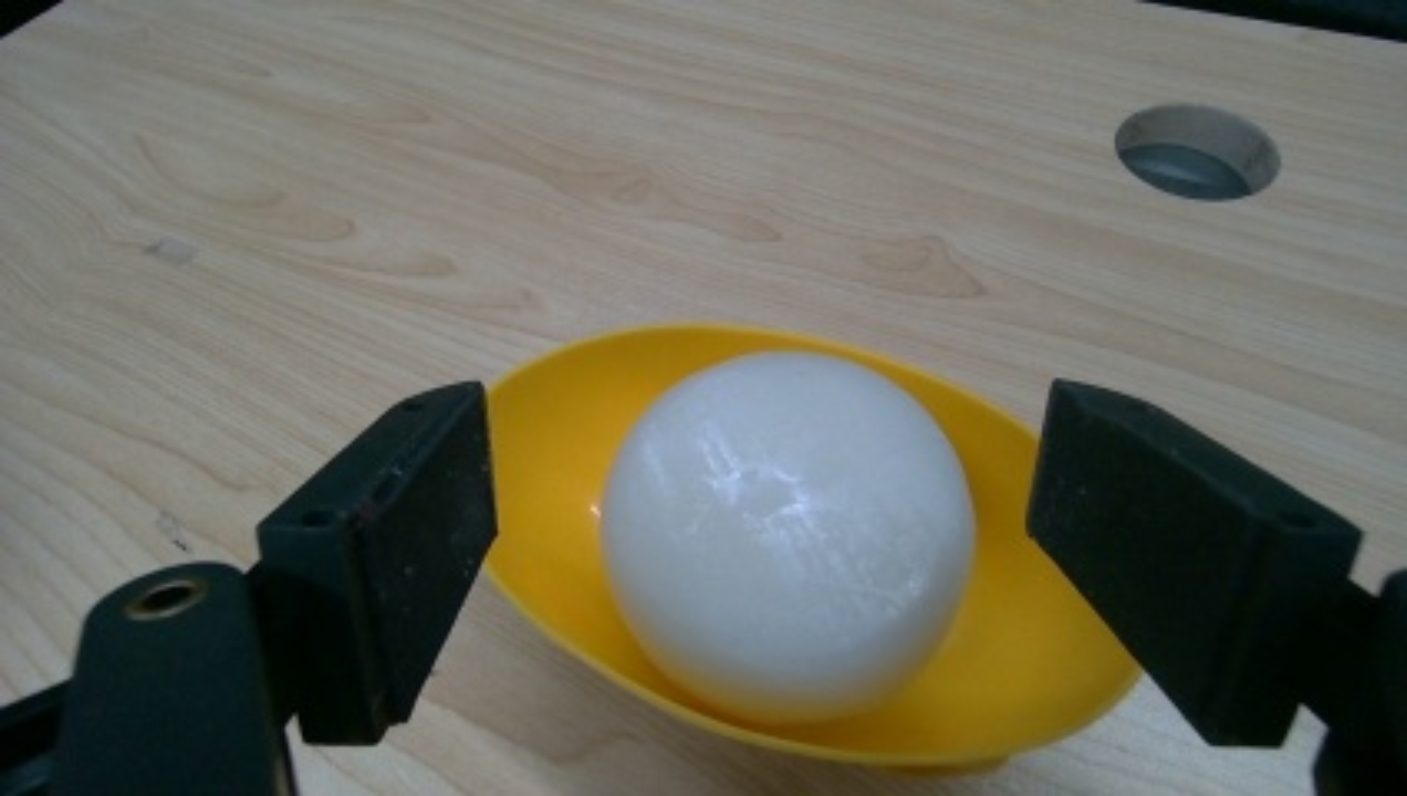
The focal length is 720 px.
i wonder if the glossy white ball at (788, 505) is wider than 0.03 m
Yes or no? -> Yes.
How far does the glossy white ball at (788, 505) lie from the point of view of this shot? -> Roughly 0.120 m.
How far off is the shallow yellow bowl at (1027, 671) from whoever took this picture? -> Roughly 0.126 m.
